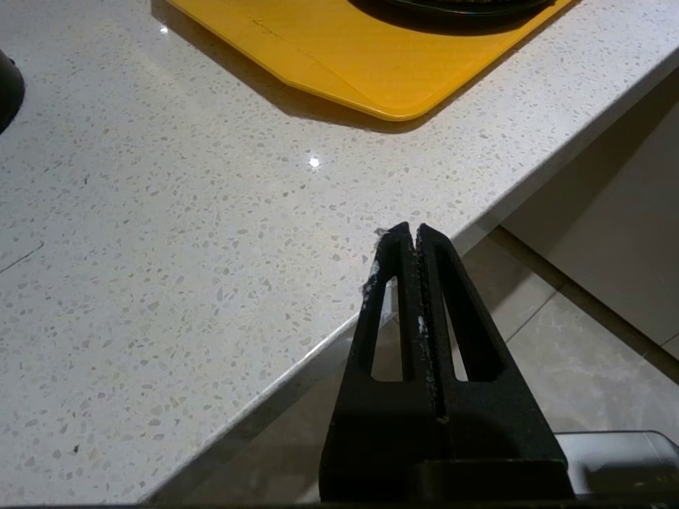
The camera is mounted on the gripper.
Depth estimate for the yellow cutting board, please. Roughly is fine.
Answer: 33 centimetres
